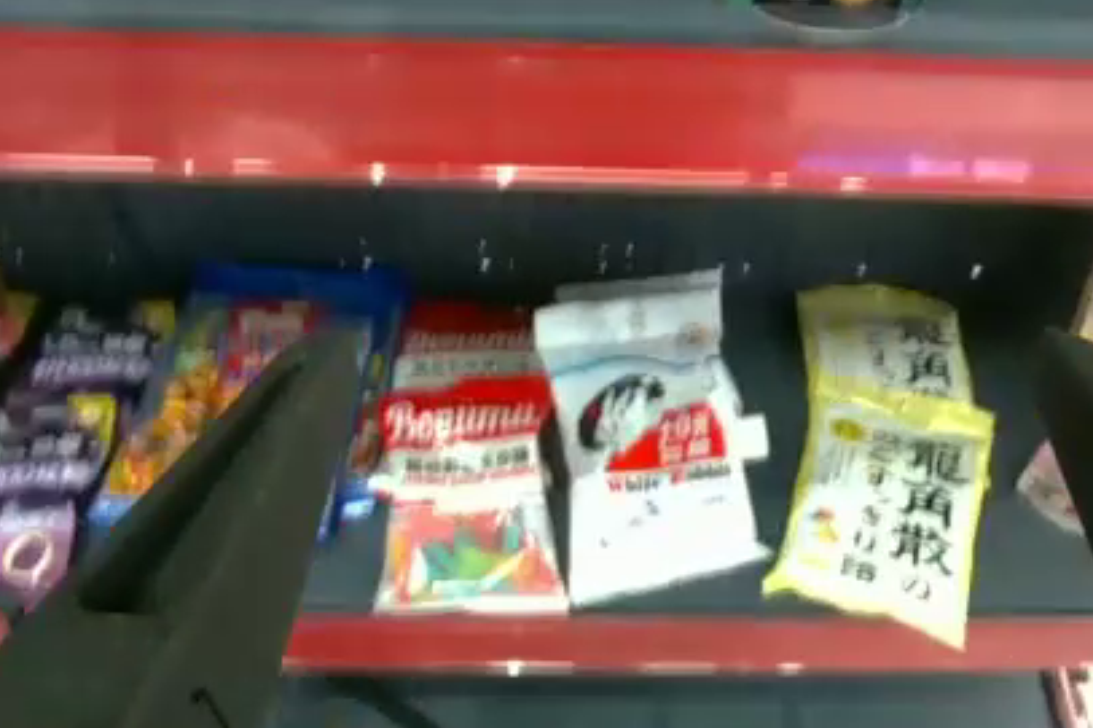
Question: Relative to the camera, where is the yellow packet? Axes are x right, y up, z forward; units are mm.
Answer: (195, -50, 647)

